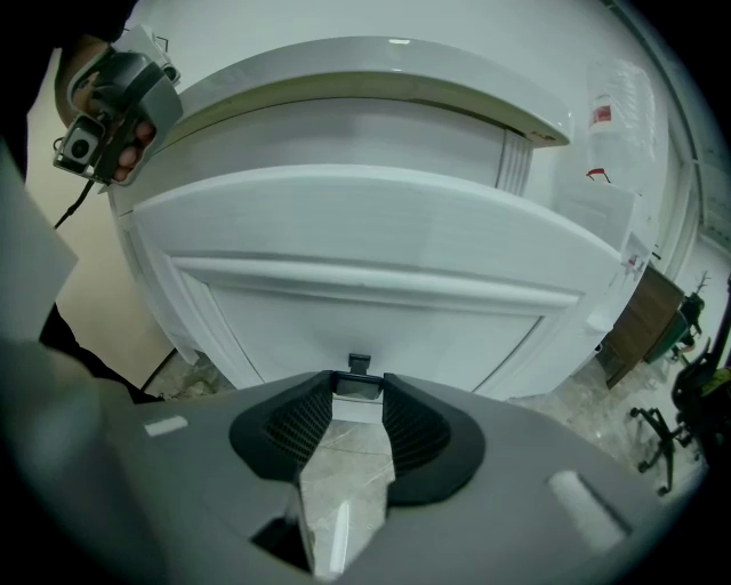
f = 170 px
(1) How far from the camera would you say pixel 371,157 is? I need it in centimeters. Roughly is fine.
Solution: 18 centimeters
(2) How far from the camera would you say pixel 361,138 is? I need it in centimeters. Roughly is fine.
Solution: 16 centimeters
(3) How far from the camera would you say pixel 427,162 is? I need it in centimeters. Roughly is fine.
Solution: 18 centimeters
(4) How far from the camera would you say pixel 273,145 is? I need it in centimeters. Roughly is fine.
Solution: 16 centimeters
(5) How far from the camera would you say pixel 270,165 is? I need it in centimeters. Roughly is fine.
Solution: 18 centimeters
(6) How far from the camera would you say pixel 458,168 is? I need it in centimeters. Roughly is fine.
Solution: 17 centimeters
